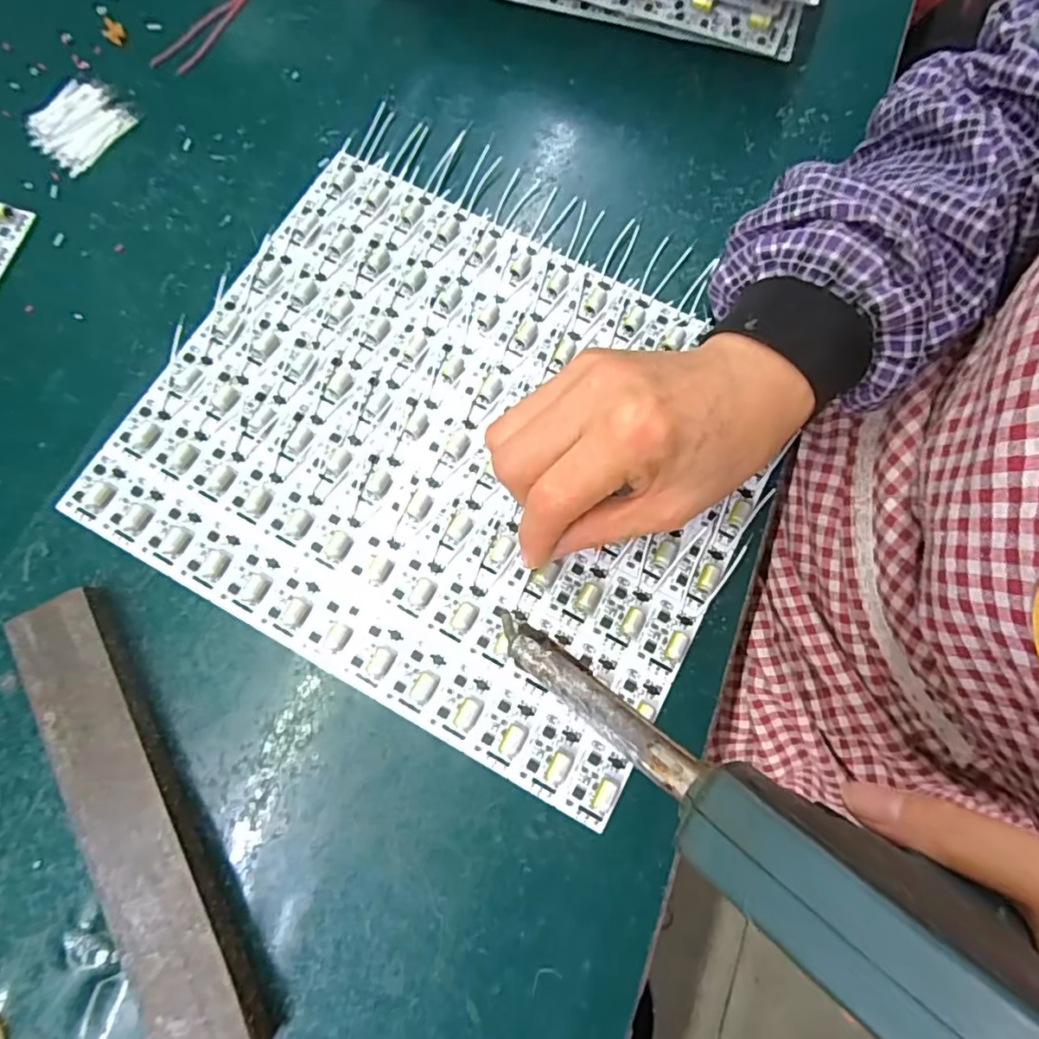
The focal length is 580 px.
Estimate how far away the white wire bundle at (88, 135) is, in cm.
33.4
